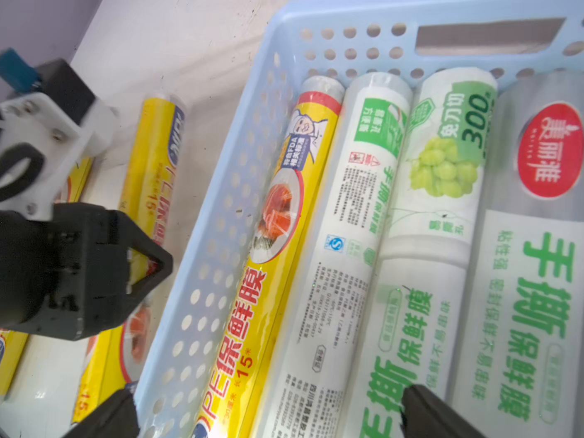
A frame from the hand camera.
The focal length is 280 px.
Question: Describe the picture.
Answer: A black gripper is by a yellow roll of plastic wrap, next to a light blue basket holding several more rolls with Chinese labels.

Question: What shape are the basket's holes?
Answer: Most of the small holes in the basket are round or oval.

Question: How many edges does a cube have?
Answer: 12 edges

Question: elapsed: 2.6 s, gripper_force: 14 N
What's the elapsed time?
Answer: 2.6 s

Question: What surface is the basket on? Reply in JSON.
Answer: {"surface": "pale, whitish flat surface"}

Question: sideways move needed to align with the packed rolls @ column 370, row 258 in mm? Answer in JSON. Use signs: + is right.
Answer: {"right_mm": 62}

